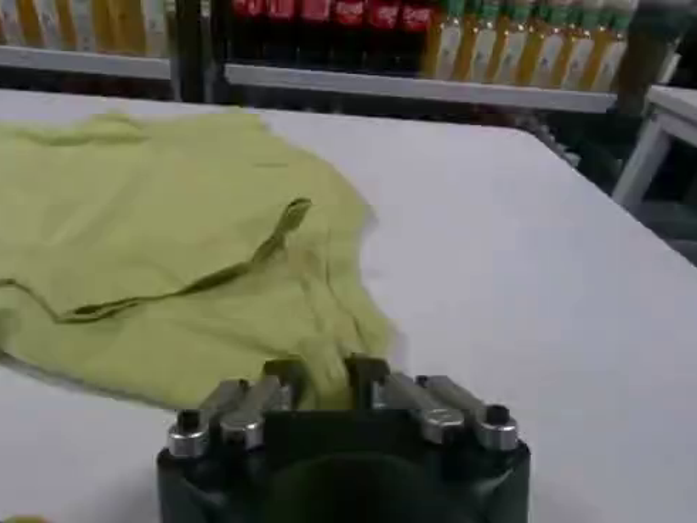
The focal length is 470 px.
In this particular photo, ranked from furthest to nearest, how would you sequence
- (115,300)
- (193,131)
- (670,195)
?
1. (670,195)
2. (193,131)
3. (115,300)

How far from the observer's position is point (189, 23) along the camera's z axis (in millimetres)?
861

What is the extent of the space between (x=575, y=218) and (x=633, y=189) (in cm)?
73.4

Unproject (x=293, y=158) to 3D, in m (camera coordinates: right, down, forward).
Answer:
(-0.053, -0.097, 0.446)

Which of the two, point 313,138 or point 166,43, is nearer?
point 313,138

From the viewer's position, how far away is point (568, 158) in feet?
3.88

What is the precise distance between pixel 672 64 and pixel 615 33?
0.449 feet

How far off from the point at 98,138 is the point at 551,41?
970 mm

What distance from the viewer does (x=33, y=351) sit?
8.30 inches

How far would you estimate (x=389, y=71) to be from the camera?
1.05 metres

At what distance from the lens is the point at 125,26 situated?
0.94m

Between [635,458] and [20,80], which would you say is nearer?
[635,458]

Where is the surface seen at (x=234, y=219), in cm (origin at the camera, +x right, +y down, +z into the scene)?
(-8.3, -3.0, 33.7)

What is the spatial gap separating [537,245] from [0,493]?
1.178ft

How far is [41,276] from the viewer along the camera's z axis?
0.25 metres

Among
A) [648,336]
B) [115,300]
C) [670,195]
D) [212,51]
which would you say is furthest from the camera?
[670,195]

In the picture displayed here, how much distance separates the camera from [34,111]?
18.73 inches

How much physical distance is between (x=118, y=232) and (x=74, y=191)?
7.6 cm

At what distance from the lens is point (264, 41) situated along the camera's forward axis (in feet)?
3.27

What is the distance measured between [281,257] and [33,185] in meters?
0.21

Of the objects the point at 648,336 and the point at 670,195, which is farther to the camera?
the point at 670,195

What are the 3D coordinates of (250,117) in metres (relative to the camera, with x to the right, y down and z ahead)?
(-0.112, -0.163, 0.529)

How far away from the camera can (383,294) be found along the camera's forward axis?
0.964 feet
